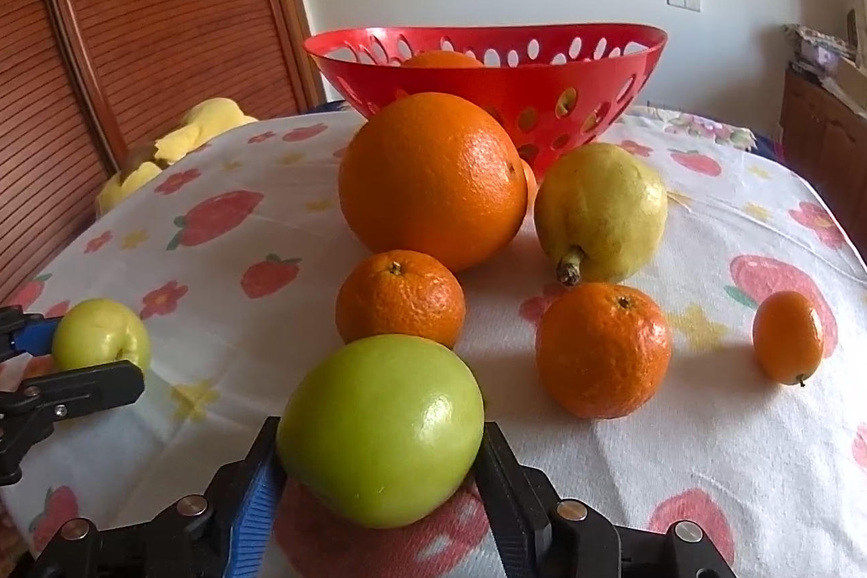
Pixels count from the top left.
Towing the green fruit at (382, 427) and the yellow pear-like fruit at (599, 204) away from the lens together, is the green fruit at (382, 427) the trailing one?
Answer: Yes
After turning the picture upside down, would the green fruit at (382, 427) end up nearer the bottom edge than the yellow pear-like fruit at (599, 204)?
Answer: No
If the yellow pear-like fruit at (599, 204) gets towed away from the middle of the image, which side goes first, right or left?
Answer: Right
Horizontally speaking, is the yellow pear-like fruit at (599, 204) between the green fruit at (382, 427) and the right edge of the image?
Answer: Yes
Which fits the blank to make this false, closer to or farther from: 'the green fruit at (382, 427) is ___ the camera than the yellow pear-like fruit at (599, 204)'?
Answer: Farther from
